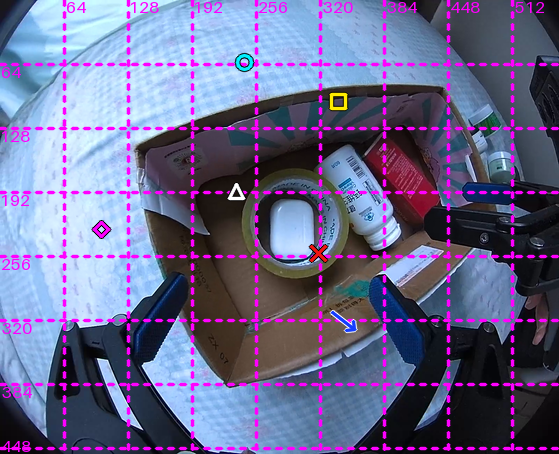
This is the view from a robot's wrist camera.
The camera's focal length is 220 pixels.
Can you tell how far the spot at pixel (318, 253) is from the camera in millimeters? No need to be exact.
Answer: roughly 194 mm
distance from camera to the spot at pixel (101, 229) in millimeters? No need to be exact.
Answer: roughly 195 mm
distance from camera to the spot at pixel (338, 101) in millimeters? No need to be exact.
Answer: roughly 152 mm
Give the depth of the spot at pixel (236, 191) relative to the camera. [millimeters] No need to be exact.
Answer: roughly 213 mm
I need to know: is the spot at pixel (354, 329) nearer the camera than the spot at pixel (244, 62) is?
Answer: yes
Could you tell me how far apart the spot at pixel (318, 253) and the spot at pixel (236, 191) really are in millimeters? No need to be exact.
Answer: roughly 100 mm
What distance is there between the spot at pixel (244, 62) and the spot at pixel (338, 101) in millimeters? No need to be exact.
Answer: roughly 180 mm
